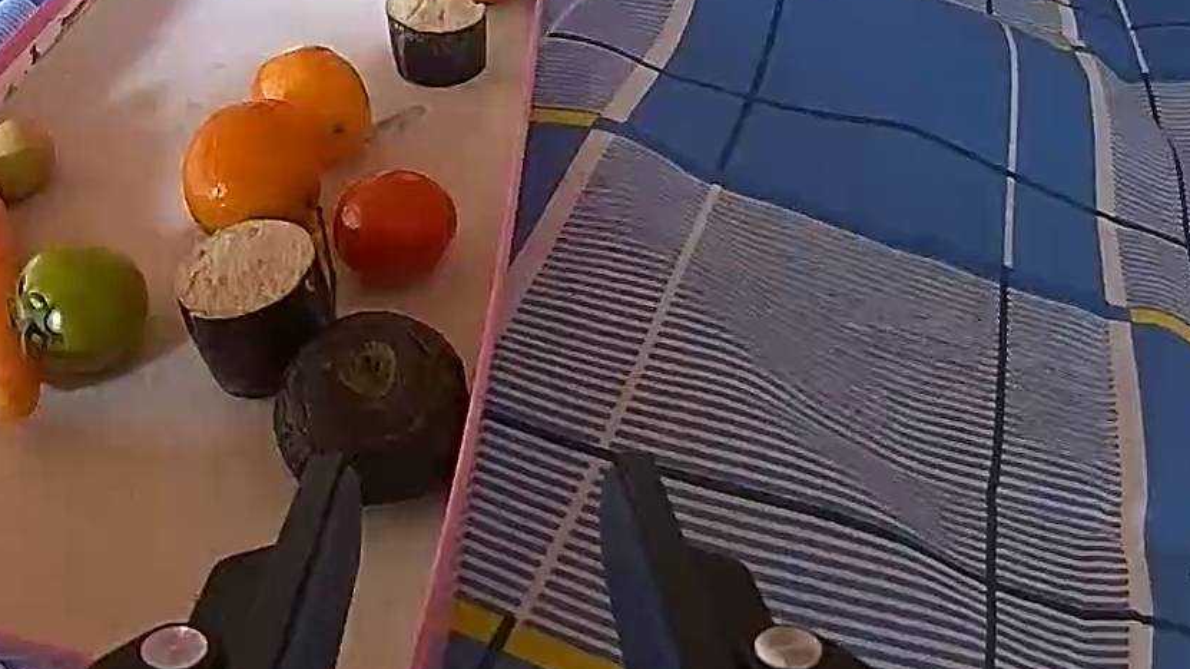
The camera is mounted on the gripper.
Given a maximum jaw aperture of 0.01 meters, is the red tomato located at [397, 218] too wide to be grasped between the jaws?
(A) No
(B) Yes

B

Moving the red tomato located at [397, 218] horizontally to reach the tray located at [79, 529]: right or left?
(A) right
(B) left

B

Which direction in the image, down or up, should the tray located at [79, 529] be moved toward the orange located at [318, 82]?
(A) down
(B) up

B

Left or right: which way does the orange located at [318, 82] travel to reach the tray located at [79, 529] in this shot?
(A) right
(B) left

B

